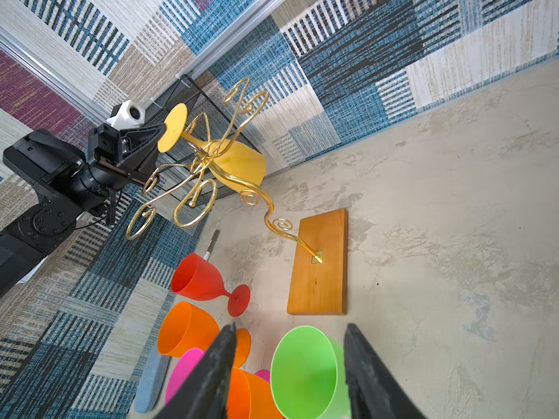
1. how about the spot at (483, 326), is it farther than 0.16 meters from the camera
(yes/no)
Yes
